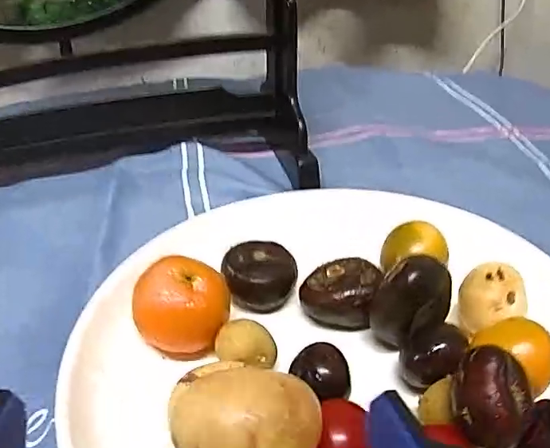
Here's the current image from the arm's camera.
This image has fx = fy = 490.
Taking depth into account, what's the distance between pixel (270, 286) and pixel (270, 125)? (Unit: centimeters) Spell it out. Nineteen centimetres
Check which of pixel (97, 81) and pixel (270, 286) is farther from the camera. Pixel (97, 81)
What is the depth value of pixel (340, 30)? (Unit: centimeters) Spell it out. One hundred centimetres
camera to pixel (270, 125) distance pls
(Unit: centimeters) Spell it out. Forty centimetres
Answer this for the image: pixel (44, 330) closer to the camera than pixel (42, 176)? Yes
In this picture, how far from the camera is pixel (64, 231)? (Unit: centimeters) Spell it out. Thirty-one centimetres
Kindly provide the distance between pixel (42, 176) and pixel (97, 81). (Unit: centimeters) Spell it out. Sixty-four centimetres
